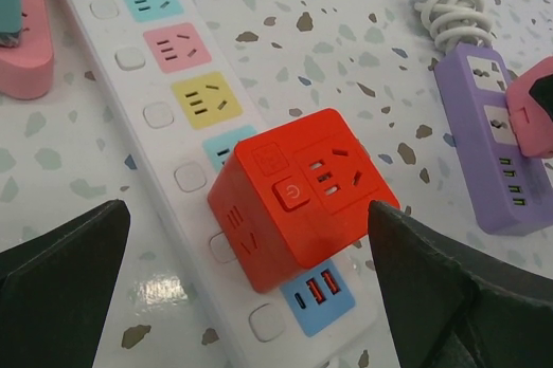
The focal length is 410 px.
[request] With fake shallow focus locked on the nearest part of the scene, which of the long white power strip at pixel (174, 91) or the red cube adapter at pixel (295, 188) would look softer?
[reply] The long white power strip.
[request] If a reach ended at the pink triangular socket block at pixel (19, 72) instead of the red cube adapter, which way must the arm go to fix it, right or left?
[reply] Right.
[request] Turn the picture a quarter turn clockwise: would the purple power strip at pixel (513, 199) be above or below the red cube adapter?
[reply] Below.
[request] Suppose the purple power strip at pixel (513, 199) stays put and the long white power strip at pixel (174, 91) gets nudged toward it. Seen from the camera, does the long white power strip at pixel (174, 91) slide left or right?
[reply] Right.
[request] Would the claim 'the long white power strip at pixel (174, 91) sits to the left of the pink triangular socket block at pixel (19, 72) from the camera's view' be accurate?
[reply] No.
